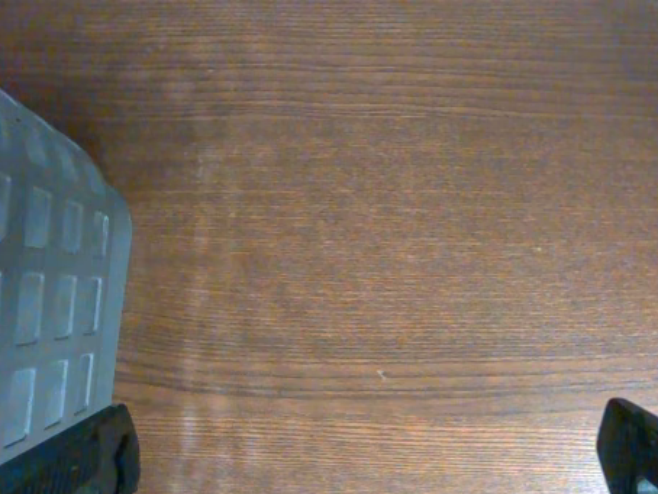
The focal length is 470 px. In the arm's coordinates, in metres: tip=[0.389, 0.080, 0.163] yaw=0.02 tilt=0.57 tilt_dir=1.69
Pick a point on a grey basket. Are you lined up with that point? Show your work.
Grey basket: pixel (19, 222)
Spot straight below the gripper: (388, 354)
Offset right in the picture ≈ -0.132 m
Offset up in the picture ≈ 0.054 m
Picture right, in the arm's axes = (cos(yaw), sin(yaw)) = (cos(0.02), sin(0.02)) = (1.000, 0.020)
Picture up, in the arm's axes = (-sin(yaw), cos(yaw)) = (-0.020, 1.000)
Move = offset right · picture right + offset up · picture up = -0.132 · (1.000, 0.020) + 0.054 · (-0.020, 1.000) = (-0.133, 0.051) m
New position = tip + move = (0.389, 0.080) + (-0.133, 0.051) = (0.256, 0.131) m
Distance to move = √((-0.133)² + 0.051²) = 0.142 m
Lined up (within 0.02 m)? 0.142 ≥ 0.02, so no
